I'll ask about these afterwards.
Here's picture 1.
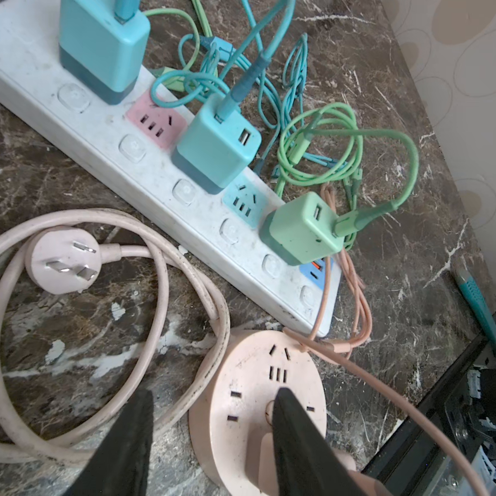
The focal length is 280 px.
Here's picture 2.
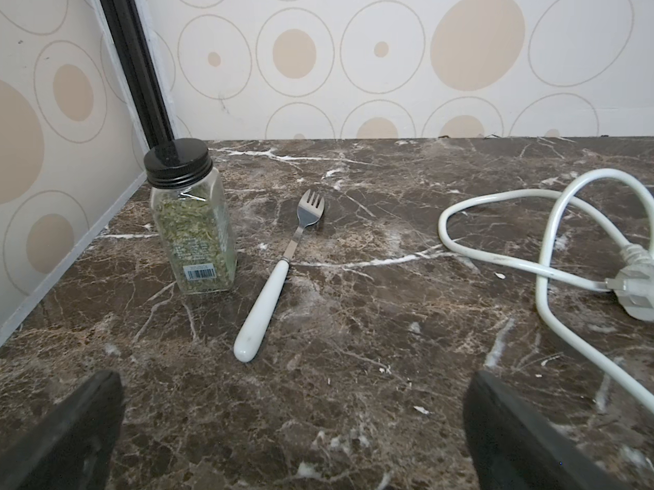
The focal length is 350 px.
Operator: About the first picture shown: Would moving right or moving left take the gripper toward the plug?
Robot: left
